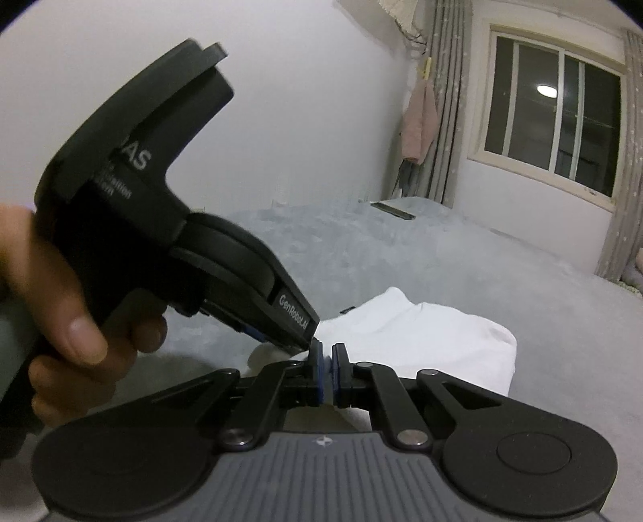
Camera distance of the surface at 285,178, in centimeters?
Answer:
159.8
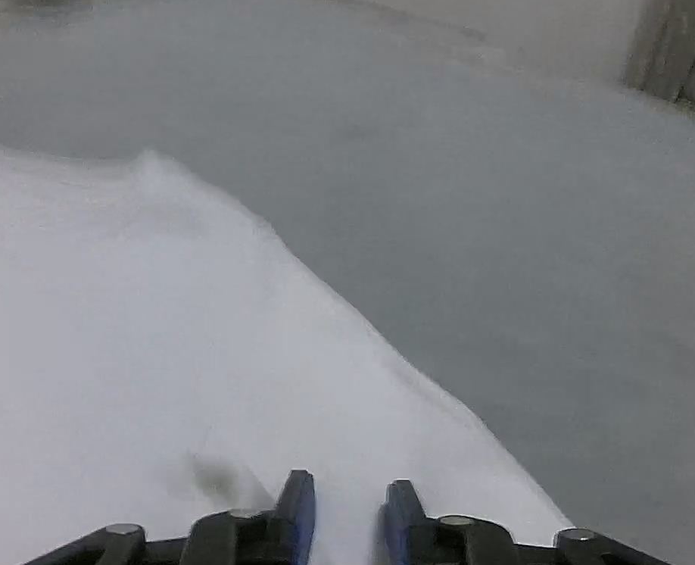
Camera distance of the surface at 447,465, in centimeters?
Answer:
16.0
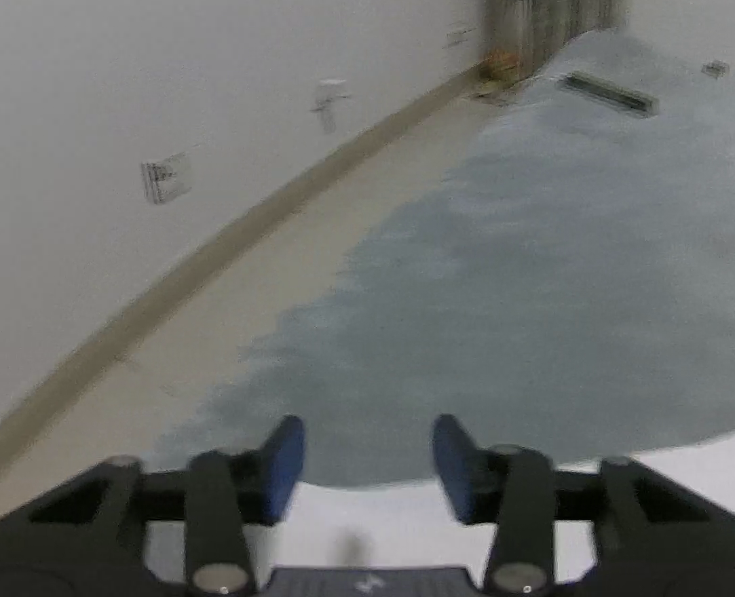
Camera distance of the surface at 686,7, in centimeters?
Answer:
163.5
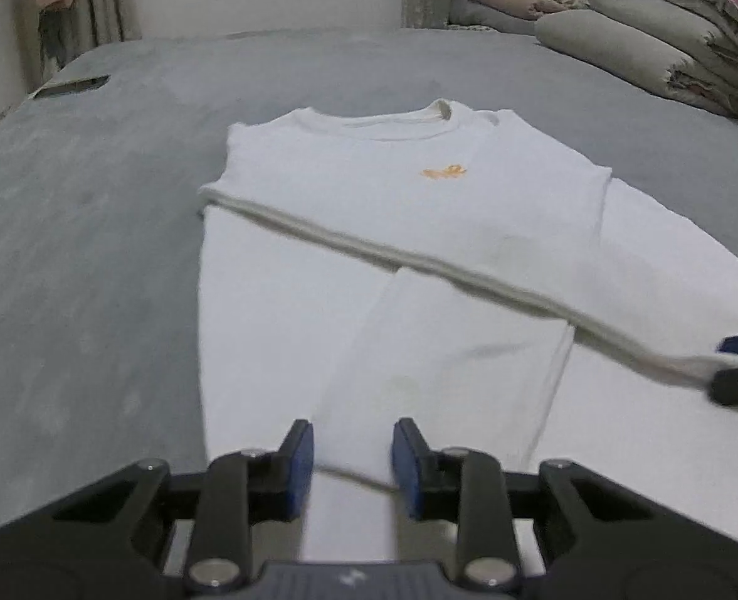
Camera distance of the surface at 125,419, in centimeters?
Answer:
16.8
